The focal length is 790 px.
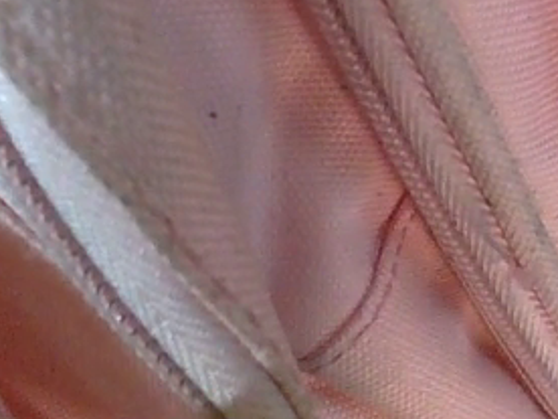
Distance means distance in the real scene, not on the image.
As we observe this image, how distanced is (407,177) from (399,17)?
0.066ft

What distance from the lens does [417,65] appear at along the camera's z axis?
0.088m

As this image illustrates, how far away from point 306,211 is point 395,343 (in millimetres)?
21

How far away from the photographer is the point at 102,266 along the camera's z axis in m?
0.071

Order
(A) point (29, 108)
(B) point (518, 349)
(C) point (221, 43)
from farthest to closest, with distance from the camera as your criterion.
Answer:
(B) point (518, 349) → (C) point (221, 43) → (A) point (29, 108)

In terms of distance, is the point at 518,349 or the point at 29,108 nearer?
the point at 29,108

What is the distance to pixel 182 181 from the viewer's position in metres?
0.070

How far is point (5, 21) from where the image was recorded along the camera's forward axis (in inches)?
2.41

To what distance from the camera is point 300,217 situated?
0.311 ft

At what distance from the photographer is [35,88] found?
63mm

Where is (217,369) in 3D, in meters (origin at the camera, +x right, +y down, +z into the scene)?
(-0.006, 0.015, 0.073)

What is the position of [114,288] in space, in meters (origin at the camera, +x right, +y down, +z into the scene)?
(-0.015, 0.007, 0.072)

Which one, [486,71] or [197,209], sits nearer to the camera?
[197,209]

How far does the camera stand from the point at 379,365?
0.331ft

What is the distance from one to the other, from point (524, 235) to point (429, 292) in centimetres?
1.4

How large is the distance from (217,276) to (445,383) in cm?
4.8

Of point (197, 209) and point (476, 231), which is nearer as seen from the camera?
point (197, 209)

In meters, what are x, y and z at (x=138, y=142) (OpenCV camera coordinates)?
(-0.012, -0.006, 0.068)

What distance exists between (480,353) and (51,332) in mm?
58

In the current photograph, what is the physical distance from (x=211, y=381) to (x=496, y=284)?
45 millimetres

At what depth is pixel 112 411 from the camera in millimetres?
96

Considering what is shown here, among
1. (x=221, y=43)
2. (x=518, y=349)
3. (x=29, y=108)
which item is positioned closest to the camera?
(x=29, y=108)

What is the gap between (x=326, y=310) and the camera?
98 millimetres
